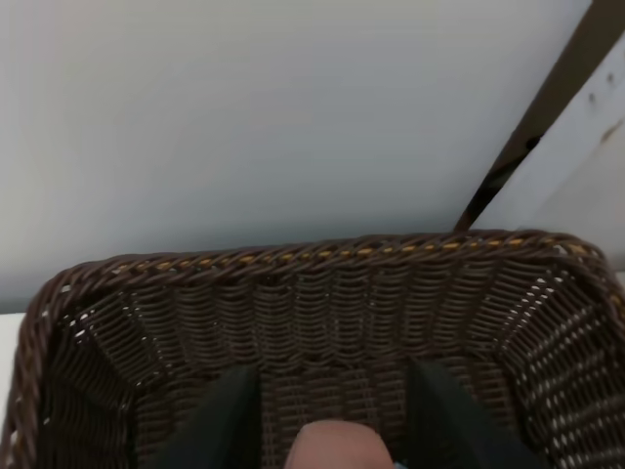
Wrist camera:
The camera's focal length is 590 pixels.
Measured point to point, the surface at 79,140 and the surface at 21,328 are 3.5in apart.
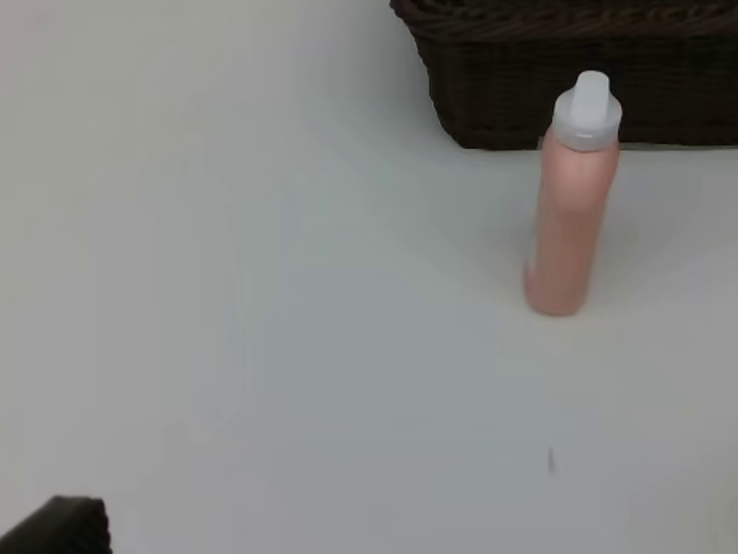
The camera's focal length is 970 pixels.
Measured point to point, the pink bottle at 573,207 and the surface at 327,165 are 6.8in apart.
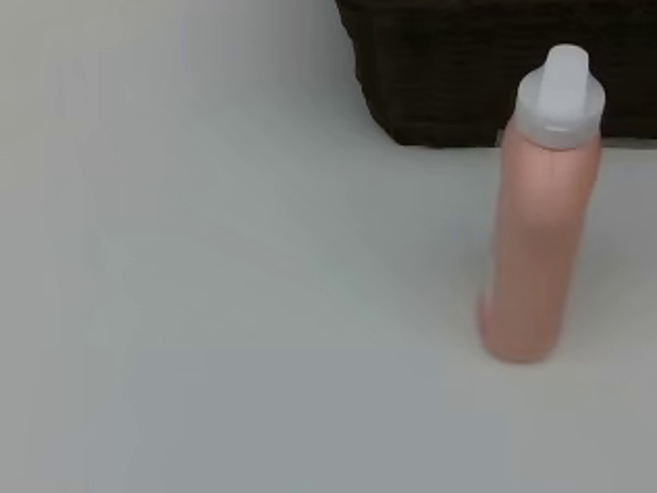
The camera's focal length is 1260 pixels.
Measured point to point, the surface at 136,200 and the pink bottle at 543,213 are 7.4in apart.
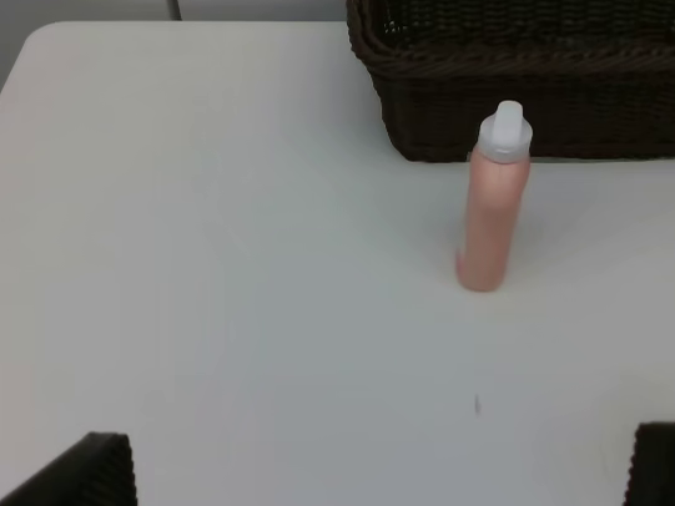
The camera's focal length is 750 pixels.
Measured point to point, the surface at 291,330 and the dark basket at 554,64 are 8.9in apart.
